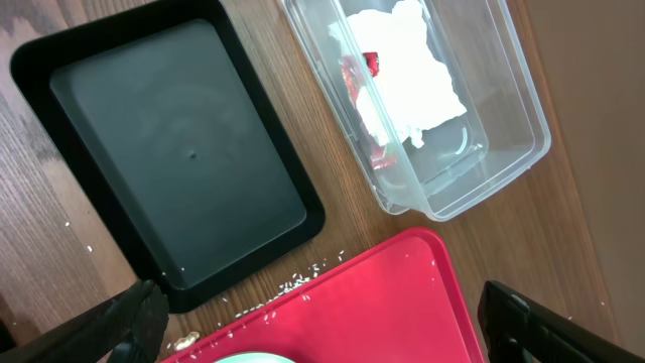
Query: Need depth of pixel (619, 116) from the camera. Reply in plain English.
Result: 56.7 cm, roughly.
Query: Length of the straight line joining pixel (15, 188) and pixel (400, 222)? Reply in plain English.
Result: Roughly 40.8 cm.
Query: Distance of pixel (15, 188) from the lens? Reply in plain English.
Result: I'd say 29.7 cm.
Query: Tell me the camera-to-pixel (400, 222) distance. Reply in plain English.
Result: About 42.8 cm from the camera.
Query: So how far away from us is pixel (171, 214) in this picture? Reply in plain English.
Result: It's about 33.9 cm away.
